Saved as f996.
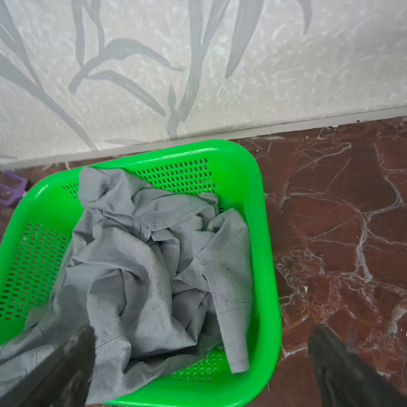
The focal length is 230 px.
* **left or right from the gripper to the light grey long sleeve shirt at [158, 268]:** Left
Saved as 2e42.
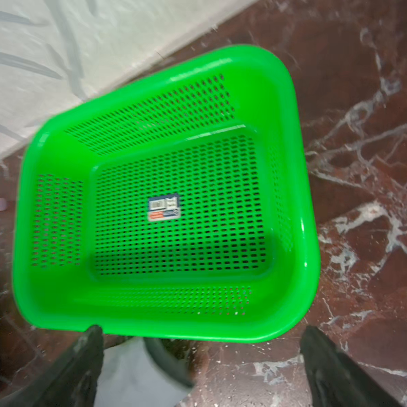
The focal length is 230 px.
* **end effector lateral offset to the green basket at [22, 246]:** 24.5 centimeters left
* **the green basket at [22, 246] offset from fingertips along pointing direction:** 20.4 centimeters
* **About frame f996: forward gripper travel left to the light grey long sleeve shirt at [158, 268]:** 16.8 centimeters
